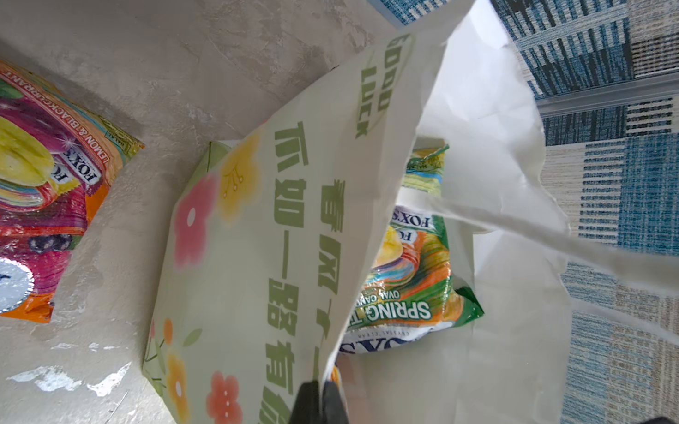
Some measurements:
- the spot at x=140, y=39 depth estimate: 25 centimeters
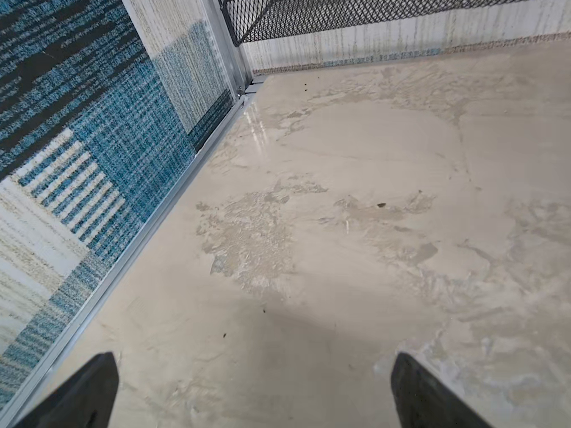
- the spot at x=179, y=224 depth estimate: 28 centimeters
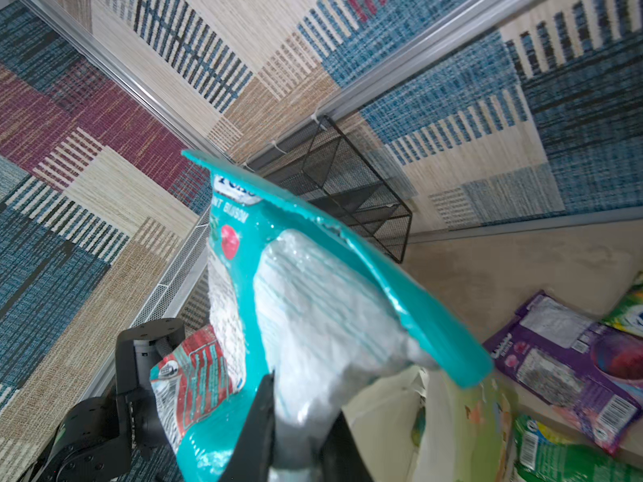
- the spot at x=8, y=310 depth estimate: 45 centimeters
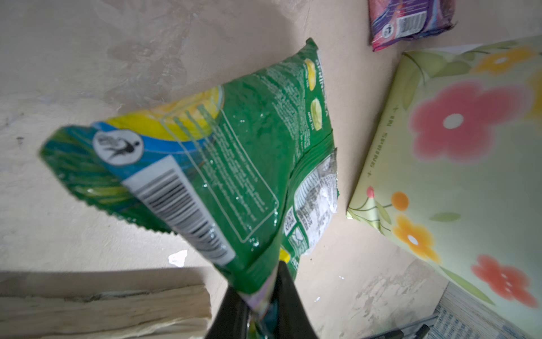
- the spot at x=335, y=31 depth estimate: 18 centimeters
